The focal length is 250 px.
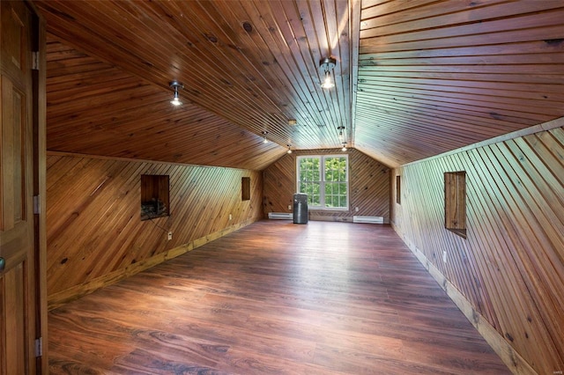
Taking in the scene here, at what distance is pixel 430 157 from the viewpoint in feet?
12.8

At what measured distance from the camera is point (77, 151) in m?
2.97

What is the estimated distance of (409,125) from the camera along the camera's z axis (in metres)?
2.95

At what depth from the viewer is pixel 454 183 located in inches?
133

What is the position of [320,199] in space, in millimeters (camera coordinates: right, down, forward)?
(1370, 425, 8906)

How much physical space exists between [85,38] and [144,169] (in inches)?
111

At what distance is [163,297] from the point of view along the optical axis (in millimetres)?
3074

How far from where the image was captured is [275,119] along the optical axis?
3707 mm

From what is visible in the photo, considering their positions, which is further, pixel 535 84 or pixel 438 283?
pixel 438 283

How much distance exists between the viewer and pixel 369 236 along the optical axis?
632cm

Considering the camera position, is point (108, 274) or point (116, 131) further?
point (108, 274)

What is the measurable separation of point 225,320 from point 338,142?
494cm

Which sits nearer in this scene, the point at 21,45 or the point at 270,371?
the point at 21,45

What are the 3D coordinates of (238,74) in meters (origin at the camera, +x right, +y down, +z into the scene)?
(-0.37, -0.96, 2.11)

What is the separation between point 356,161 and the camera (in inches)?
332

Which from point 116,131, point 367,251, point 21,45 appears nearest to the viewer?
point 21,45

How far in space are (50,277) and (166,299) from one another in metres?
1.27

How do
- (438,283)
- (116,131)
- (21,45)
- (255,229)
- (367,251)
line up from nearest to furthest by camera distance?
(21,45), (116,131), (438,283), (367,251), (255,229)

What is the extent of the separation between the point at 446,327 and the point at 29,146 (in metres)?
3.48

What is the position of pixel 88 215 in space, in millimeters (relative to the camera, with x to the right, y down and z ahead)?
(-2488, 357, 3205)

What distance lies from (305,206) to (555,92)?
697 centimetres

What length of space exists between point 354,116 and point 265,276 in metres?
2.67

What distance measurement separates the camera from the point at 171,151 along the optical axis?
4141mm
